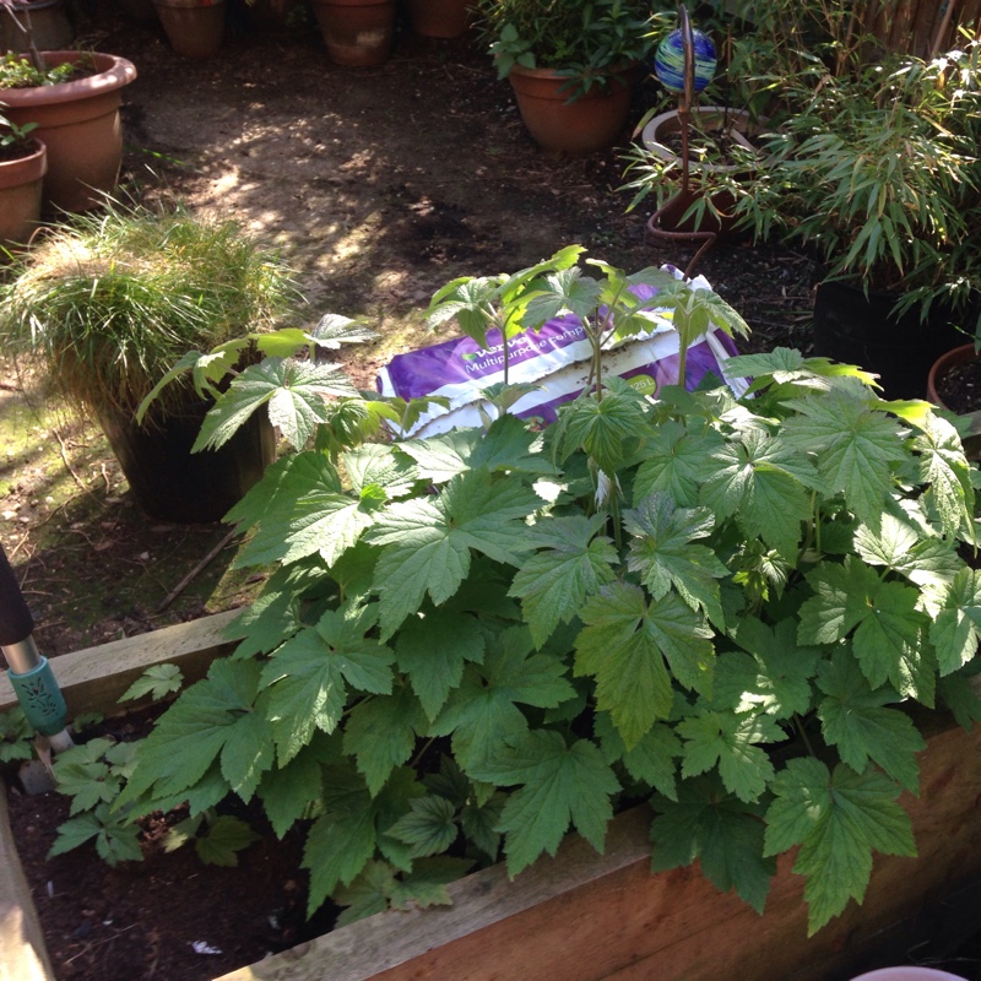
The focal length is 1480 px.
Teleop here, how wide is the blue glass gazing ball so I can set the jaws?
[A] 0.08 metres
[B] 0.13 metres
B
Please check if the black plastic plant pot at column 187, row 470's width goes beyond 0.46 metres.
[A] Yes
[B] No
B
What depth does the camera see the black plastic plant pot at column 187, row 470 at?
[A] 5.03 metres
[B] 2.58 metres
B
